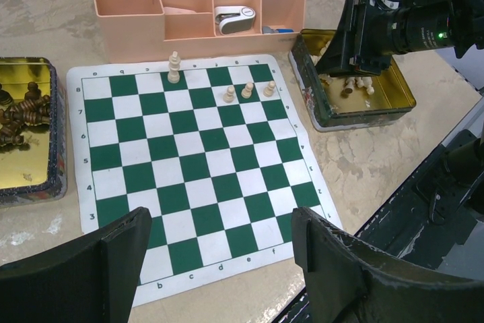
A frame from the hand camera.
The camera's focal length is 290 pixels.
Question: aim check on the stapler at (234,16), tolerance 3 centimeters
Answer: no

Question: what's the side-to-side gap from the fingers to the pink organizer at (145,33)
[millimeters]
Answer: My estimate is 123 millimeters to the left.

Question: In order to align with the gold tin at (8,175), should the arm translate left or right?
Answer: Left, that's it.

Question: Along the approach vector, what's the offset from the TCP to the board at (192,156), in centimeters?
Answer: Close to 19.9 centimeters.

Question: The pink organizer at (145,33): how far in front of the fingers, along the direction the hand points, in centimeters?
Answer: Close to 32.2 centimeters.

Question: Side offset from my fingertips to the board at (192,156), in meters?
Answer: Something like 0.058 meters to the left.

